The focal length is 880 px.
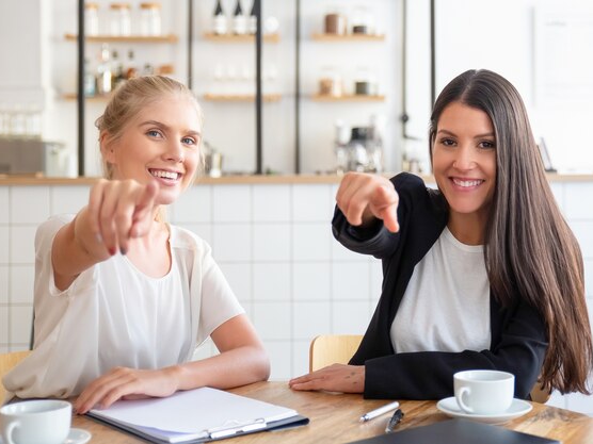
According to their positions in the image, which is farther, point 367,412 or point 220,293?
point 220,293

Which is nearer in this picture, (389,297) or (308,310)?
(389,297)

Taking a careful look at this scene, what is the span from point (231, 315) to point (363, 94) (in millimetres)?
4199

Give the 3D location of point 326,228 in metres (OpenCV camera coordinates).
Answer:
(0.11, 0.02, 3.19)

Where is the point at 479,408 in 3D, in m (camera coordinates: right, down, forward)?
(0.23, 0.24, 1.12)

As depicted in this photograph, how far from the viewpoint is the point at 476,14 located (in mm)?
5700

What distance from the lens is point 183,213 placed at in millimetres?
3189

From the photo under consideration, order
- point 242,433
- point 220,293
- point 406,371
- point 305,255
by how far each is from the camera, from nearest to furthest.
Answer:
point 242,433
point 406,371
point 220,293
point 305,255

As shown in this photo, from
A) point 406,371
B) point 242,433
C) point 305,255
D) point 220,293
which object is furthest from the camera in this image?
point 305,255

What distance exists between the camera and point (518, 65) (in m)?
5.65

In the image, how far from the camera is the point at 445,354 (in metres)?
1.35

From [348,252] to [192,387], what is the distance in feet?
6.22

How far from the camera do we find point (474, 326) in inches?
57.9

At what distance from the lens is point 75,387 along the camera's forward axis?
55.2 inches

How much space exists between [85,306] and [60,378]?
0.39 feet

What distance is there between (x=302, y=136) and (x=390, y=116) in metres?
0.60

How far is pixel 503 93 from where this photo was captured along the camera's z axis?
1486 mm

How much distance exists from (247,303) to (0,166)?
2.38 metres

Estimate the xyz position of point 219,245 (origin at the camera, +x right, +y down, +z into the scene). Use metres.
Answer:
(-0.28, 0.09, 3.21)

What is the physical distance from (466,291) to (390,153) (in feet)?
14.4

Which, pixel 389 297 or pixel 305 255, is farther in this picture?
pixel 305 255

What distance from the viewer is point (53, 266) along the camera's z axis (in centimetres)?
132

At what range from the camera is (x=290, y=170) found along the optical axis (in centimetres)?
585
